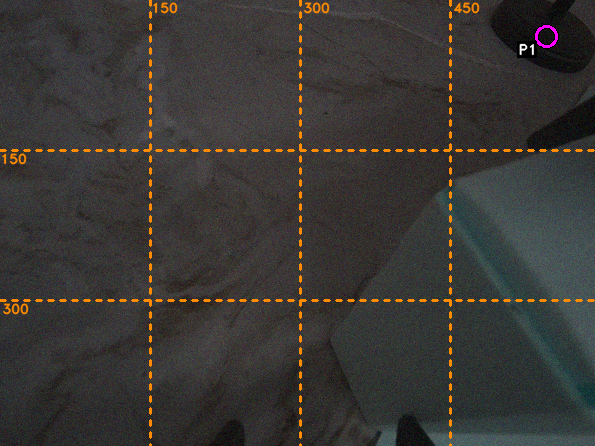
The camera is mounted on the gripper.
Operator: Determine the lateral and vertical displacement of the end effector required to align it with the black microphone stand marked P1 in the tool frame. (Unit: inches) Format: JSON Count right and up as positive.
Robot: {"right_in": 9.3, "up_in": 5.8}
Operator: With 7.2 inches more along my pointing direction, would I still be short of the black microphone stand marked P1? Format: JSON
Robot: {"result": true}
